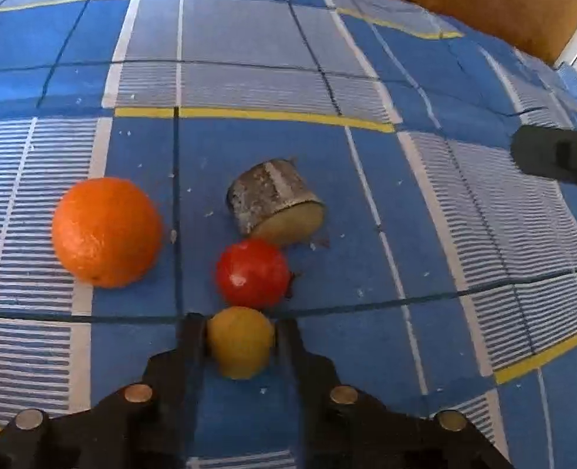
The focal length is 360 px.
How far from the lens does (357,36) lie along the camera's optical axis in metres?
0.271

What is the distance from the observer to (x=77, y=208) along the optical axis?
10.0 cm

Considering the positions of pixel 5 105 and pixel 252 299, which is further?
pixel 5 105

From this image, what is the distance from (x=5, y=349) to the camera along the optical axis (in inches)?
3.81

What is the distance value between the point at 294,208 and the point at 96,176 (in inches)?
3.57

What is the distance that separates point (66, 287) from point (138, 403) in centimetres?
7.3

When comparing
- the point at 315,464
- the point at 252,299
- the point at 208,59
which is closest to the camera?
the point at 315,464

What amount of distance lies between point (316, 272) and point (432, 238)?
7.1cm

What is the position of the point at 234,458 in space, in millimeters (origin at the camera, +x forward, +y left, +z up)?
(105, 16, -76)

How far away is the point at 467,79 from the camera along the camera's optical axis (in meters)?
0.294

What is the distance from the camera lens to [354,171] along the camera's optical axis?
0.617 feet

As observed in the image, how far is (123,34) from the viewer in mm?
202

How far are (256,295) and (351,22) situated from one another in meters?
0.276

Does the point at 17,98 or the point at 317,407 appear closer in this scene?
the point at 317,407

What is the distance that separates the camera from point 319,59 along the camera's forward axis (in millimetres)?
235

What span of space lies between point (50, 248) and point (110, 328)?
0.141ft

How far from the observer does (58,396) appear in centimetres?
9.6

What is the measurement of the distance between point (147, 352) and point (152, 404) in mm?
50

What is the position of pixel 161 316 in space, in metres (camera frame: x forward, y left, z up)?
(0.124, 0.046, -0.030)

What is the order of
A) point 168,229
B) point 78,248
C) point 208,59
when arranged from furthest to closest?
point 208,59
point 168,229
point 78,248

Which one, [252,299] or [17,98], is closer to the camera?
[252,299]

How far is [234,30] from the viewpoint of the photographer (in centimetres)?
23.0

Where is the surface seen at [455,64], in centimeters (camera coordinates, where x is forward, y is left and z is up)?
(30.2, -17.0, 16.4)
